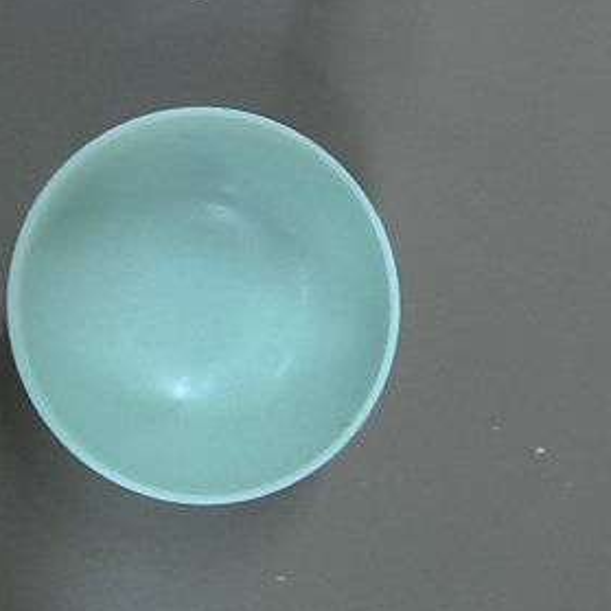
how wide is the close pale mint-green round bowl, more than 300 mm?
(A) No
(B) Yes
A
